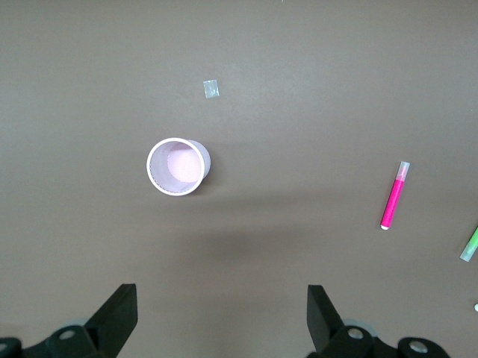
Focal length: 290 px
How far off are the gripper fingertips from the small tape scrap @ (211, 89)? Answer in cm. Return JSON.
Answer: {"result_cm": 42}
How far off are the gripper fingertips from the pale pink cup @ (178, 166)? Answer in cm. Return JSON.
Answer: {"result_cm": 39}
